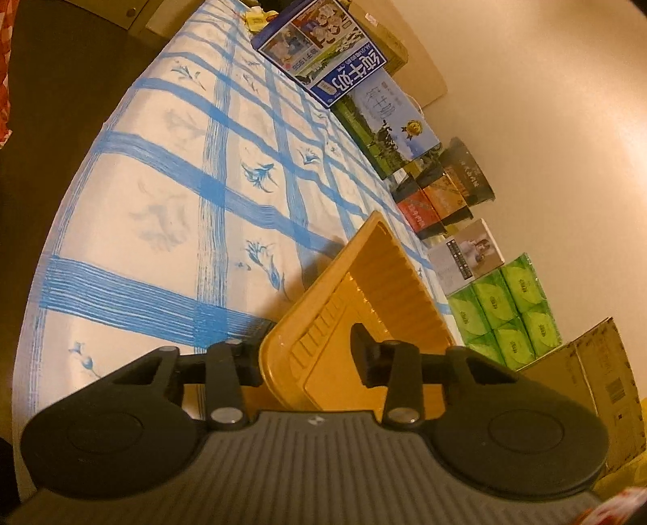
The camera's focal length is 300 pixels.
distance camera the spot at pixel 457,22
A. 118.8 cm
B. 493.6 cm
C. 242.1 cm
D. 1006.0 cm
A
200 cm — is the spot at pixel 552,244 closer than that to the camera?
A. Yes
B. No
A
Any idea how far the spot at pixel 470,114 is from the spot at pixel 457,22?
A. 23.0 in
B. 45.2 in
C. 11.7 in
A
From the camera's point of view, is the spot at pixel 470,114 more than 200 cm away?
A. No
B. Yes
A
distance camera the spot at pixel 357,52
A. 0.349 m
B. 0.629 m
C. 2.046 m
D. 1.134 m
B
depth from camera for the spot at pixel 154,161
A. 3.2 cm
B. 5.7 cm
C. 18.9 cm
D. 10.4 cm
C
